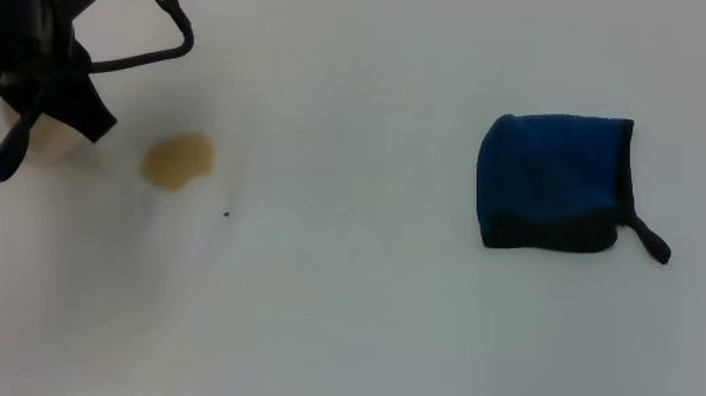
Find the true width of the stain @ [182, 157]. I need it in cm. 5.4cm
What's the range from the camera to the stain @ [182, 157]? I need it in cm. 62.7cm
